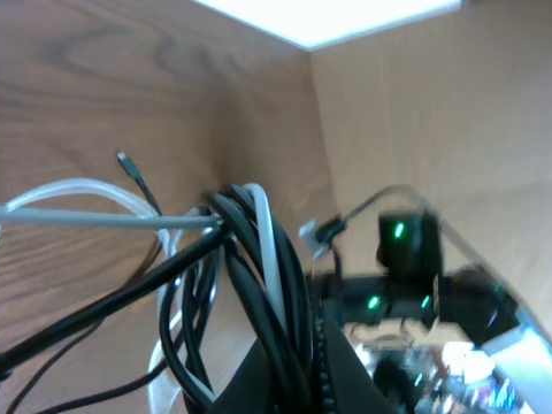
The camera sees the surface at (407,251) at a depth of 40.2 centimetres.
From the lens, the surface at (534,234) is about 80.3 centimetres away.
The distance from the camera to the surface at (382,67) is 85.2 centimetres.
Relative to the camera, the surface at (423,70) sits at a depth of 81.6 centimetres.
